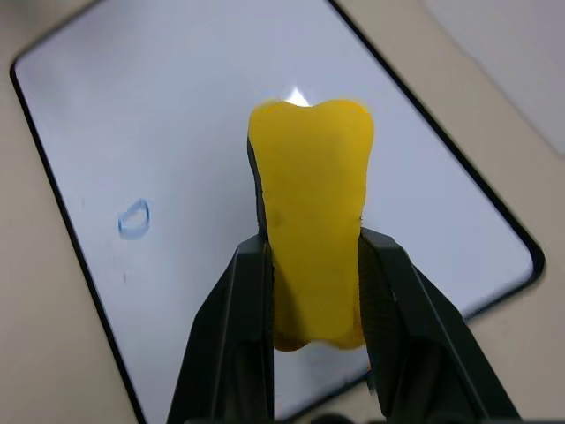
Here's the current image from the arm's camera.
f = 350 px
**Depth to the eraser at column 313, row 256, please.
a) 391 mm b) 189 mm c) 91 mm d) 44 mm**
c)

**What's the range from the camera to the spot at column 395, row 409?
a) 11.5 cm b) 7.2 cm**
b)

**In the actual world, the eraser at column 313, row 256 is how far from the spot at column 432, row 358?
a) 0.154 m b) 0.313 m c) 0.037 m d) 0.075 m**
c)

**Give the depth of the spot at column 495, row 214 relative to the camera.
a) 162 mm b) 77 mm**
a)

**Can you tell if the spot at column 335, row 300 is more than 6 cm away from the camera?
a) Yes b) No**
a)

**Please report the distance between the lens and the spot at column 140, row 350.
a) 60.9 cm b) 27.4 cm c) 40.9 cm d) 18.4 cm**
d)

